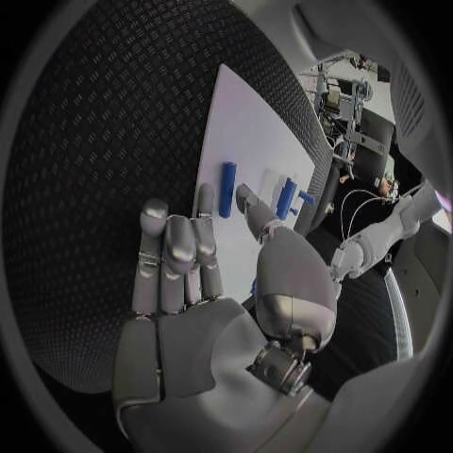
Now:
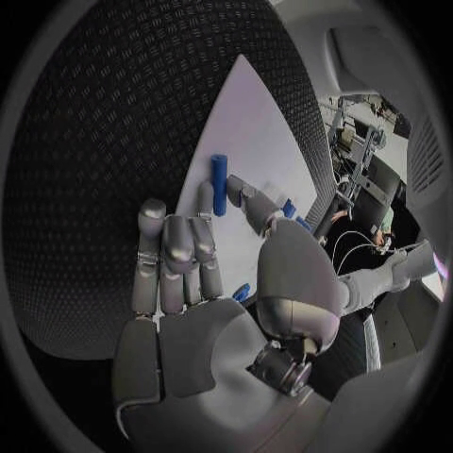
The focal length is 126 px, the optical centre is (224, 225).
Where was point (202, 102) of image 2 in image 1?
[197, 118]
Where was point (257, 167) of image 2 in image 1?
[255, 159]
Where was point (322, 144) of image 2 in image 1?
[310, 117]
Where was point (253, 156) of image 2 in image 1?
[250, 150]
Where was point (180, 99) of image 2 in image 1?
[179, 121]
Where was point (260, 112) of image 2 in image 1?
[249, 110]
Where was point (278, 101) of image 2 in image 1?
[265, 96]
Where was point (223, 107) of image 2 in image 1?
[216, 116]
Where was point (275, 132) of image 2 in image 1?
[265, 123]
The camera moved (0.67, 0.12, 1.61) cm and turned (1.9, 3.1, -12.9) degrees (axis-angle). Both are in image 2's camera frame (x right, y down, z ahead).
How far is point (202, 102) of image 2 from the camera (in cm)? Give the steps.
Match in image 1: (197, 118)
Lens distortion: too large to triangulate
Depth ~ 8.3 cm
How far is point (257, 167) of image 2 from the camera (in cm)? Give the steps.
Match in image 1: (255, 159)
Lens distortion: too large to triangulate
Depth ~ 14.3 cm
